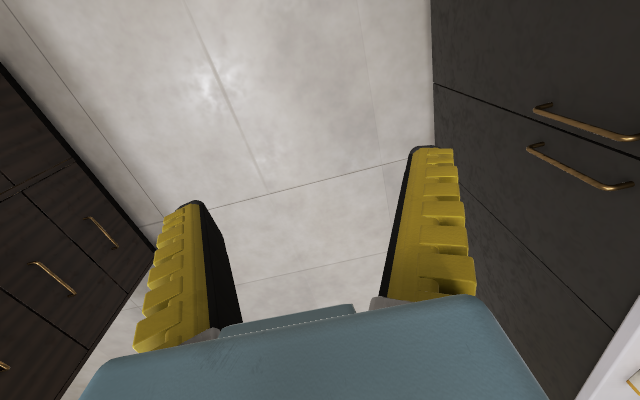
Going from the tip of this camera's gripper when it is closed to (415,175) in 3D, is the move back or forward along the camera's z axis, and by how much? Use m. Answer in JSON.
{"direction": "back", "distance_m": 0.036}

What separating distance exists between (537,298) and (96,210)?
66.74 inches

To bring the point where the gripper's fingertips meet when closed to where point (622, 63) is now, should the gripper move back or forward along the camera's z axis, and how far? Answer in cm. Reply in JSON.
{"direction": "forward", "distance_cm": 23.8}

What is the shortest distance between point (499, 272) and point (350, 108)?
848 mm

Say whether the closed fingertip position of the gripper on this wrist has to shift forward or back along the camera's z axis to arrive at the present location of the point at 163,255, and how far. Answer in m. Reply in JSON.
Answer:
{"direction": "back", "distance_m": 0.041}

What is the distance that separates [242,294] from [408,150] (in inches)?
55.55

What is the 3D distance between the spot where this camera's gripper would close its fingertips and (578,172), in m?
0.55

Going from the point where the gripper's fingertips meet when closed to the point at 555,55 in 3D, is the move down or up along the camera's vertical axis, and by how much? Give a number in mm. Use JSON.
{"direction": "up", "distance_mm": 266}

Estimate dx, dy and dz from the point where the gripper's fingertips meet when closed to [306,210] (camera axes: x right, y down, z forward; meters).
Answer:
(-0.068, 0.060, 1.290)

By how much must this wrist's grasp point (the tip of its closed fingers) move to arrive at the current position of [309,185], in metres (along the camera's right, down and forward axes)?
(-0.048, -0.074, 1.207)

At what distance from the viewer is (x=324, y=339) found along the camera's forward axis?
4.6 cm

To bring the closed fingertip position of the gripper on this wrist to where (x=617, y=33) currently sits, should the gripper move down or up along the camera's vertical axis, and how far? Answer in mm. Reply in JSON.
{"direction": "up", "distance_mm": 239}

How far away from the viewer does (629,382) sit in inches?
21.02

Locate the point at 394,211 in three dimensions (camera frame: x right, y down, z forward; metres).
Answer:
(0.419, 0.065, 1.458)

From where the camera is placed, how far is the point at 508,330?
915mm

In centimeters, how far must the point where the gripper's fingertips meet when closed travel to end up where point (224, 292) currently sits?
6.5

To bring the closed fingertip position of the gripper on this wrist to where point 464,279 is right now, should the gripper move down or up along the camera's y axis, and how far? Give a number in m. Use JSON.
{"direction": "down", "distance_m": 0.020}

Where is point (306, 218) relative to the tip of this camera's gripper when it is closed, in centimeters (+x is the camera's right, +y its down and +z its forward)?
(-7.0, 10.6, 131.9)

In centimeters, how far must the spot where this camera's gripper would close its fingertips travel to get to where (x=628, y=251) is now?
60.9

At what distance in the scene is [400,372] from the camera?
0.129ft
